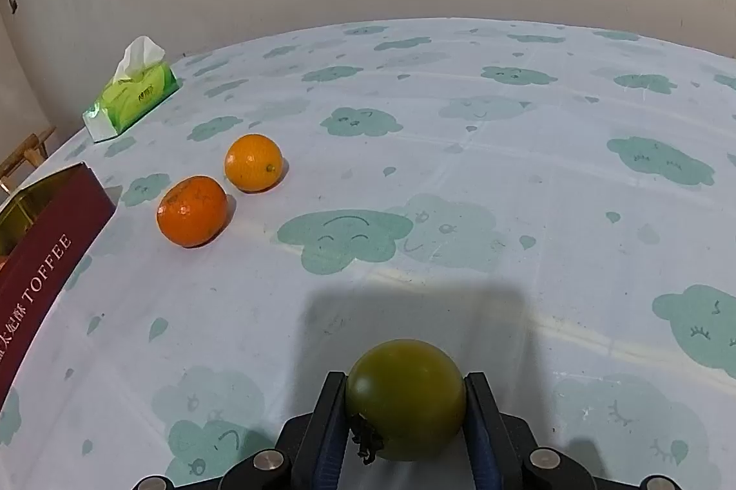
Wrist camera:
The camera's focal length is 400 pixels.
1. If a person looks straight into the lens, is the green tomato at (406, 388) on their left side relative to the green tissue pack?
[1] no
[2] yes
[2] yes
2. Counting pixel columns from the left edge, does the green tomato at (406, 388) sit in a lower-numbered column than the green tissue pack?
[1] no
[2] yes
[1] no
3. If y coordinates were measured upward from the bottom edge of the photo, which of the green tissue pack or the green tomato at (406, 388) would have the larger y?
[1] the green tissue pack
[2] the green tomato
[1] the green tissue pack
